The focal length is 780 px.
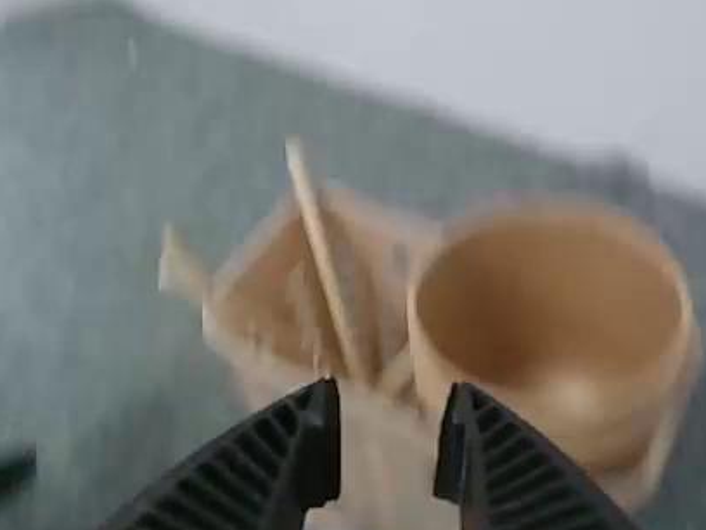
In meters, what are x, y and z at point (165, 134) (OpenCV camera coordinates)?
(-0.128, -0.089, 0.538)

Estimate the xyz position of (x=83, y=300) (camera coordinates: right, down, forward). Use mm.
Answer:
(-157, 21, 465)

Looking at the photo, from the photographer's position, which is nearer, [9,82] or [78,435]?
[78,435]

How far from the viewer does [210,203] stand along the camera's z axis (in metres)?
0.495

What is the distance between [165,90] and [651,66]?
329 millimetres

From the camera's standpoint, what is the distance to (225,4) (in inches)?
23.36

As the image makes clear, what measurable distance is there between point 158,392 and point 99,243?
11.7 centimetres

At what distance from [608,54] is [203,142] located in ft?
0.864

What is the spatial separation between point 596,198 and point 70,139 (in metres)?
0.353

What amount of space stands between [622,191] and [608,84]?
2.54 inches

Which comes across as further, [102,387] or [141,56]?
[141,56]

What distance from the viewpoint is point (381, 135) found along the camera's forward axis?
51.4 centimetres

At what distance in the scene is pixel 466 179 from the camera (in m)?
0.485

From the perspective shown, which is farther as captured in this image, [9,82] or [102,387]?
[9,82]

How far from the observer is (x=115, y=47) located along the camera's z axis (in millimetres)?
600

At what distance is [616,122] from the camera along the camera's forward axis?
47.6 cm

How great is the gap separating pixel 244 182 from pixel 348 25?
0.137 m

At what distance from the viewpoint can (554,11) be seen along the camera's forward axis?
1.459 ft

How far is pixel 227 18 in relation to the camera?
0.604m

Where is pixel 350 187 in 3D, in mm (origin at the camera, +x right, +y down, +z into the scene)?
(-2, -48, 489)

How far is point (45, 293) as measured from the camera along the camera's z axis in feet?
1.548
